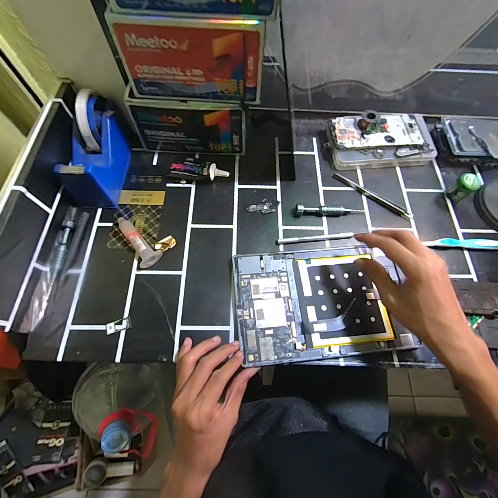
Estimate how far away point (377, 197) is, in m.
0.421
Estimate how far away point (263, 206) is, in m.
0.413
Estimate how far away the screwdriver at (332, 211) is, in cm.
40.4
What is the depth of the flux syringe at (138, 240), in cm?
37.6
